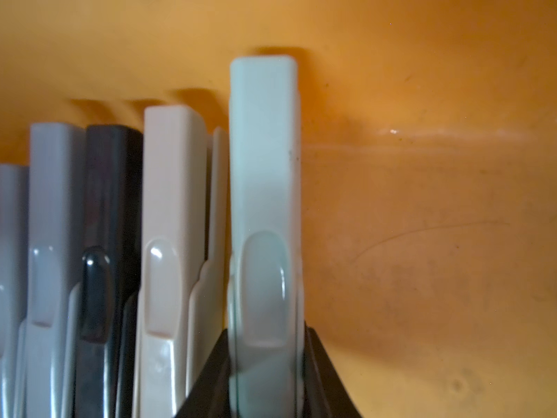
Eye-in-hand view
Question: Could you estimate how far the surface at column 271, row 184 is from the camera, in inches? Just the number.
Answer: 3.1

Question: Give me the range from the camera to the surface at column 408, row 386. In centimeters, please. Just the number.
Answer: 10.9

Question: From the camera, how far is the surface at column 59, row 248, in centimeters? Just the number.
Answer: 9.8

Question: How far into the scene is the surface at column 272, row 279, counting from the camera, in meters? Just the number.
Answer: 0.081

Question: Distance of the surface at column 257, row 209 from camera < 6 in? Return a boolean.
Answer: True

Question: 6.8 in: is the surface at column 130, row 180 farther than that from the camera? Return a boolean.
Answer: False

